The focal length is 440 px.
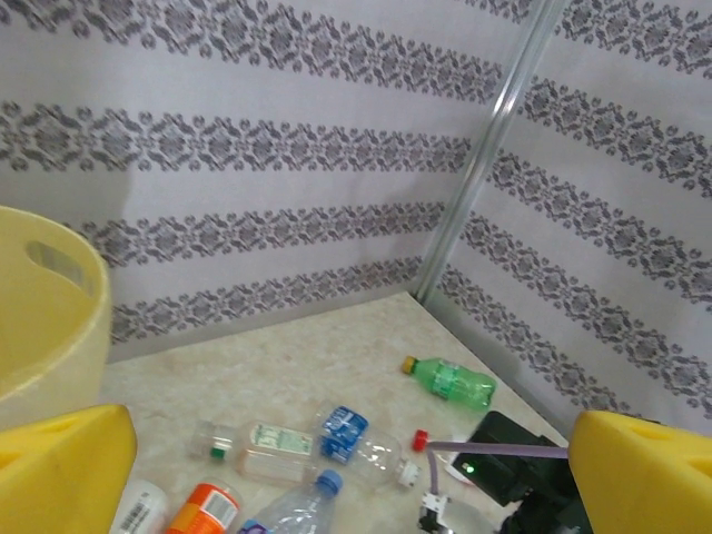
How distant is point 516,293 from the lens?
2.787 ft

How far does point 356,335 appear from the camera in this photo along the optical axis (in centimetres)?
84.6

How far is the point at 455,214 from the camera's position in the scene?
91.3 cm

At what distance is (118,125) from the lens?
18.52 inches

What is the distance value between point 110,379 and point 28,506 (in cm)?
63.7

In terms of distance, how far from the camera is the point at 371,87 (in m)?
0.63

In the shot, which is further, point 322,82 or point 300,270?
point 300,270

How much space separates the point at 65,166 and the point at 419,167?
0.55 meters

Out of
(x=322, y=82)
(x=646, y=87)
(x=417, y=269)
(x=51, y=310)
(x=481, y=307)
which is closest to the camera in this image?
(x=51, y=310)

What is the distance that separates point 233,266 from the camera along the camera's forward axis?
0.68 metres

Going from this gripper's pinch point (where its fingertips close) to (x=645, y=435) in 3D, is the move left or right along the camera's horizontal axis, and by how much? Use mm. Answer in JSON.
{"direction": "right", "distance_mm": 53}

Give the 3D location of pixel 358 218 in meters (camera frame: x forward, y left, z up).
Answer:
(0.783, -0.018, 0.093)

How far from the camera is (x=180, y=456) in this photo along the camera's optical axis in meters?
0.56

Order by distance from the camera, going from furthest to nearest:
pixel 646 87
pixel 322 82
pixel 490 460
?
pixel 646 87 → pixel 322 82 → pixel 490 460

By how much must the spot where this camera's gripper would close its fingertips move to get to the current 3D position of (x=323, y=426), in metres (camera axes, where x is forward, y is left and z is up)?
(0.505, 0.036, -0.179)

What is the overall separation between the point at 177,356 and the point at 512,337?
2.045 feet

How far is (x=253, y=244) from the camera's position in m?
0.68

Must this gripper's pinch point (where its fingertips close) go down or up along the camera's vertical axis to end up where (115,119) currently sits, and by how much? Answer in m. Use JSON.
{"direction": "up", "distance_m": 0.196}

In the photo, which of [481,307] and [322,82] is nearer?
[322,82]

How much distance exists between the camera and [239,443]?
0.55 metres

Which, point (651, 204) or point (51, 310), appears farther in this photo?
point (651, 204)

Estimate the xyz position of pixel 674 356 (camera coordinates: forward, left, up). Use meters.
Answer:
(0.655, -0.494, -0.130)

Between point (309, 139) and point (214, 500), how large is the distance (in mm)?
470

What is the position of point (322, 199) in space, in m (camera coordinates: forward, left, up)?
(0.707, 0.043, 0.114)

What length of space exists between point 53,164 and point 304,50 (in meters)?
0.32

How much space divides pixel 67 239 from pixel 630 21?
2.589 ft

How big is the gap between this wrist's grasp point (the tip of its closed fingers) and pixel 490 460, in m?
0.35
